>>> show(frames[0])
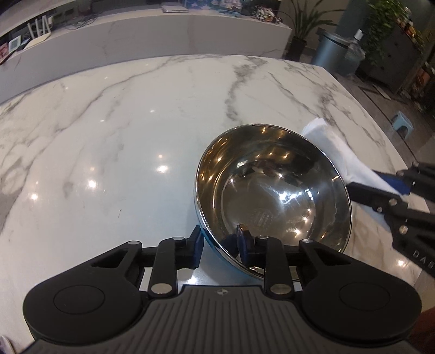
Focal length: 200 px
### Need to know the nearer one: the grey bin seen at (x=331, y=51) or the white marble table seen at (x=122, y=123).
white marble table

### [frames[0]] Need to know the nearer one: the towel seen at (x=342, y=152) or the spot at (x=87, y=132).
towel seen at (x=342, y=152)

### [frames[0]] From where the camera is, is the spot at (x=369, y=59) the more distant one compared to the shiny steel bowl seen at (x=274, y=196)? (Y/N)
Y.

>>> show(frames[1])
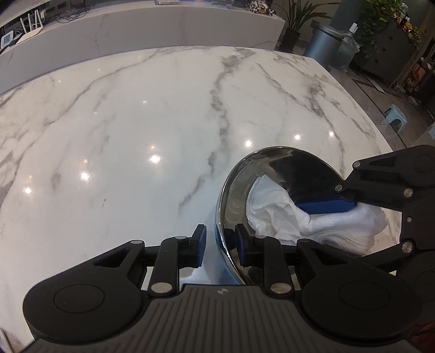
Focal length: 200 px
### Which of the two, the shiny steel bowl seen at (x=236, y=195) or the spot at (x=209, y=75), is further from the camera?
spot at (x=209, y=75)

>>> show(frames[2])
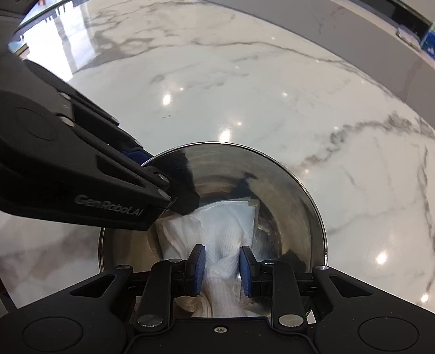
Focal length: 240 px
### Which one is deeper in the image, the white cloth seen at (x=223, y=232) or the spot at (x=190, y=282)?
white cloth seen at (x=223, y=232)

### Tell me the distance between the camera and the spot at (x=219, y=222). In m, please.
0.156

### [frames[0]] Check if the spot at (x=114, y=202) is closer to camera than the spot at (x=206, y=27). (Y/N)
Y.

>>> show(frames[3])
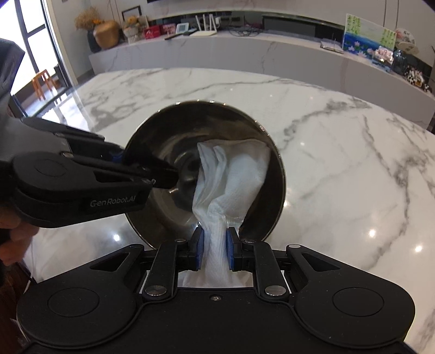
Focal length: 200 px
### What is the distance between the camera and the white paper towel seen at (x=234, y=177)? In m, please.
0.138

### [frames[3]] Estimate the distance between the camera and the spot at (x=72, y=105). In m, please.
0.482

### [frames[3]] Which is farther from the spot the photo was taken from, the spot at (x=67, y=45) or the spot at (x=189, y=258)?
spot at (x=67, y=45)

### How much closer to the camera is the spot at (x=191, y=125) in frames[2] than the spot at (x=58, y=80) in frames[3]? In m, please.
1.736

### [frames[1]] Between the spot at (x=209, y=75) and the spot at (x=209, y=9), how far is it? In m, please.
1.068

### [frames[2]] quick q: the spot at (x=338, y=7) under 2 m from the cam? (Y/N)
Y.

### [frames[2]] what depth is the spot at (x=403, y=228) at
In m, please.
0.207

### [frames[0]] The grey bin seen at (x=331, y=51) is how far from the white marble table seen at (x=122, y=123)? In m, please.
1.702

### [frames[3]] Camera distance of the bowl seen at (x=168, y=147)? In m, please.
0.149

